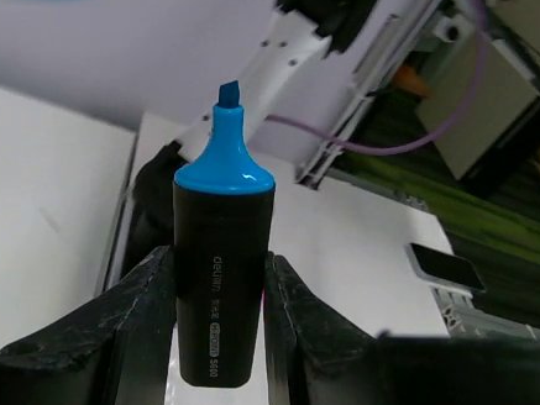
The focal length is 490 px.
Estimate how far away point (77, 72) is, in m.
0.730
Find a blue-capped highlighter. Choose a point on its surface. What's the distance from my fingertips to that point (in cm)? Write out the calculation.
Where the fingertips would meet: pixel (218, 263), depth ≈ 14.9 cm
Blue-capped highlighter: pixel (223, 193), depth ≈ 12.5 cm
Ahead = object depth - fingertip depth = 12.5 - 14.9 = -2.4 cm
Right of the fingertips ≈ 0.2 cm
Down from the fingertips ≈ -2.1 cm
Straight-line distance = √(ahead² + right² + down²) = √((-2.4)² + 0.2² + (-2.1)²) = 3.2 cm
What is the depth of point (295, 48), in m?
0.498
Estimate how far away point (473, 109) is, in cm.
321.1
